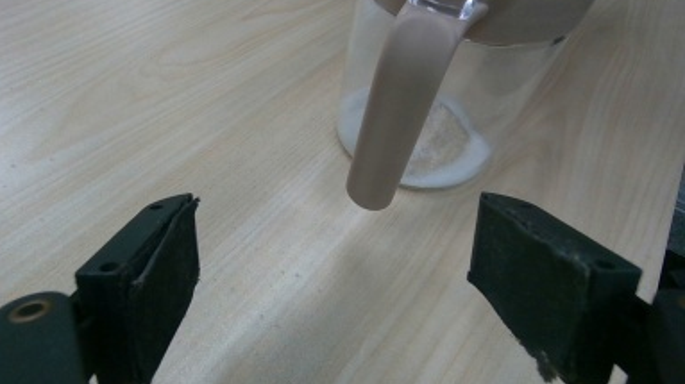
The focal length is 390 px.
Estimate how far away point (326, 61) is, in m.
0.239
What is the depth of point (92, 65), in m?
0.219
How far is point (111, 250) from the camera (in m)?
0.070
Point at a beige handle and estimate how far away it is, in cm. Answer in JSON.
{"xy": [428, 31], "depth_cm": 10.0}
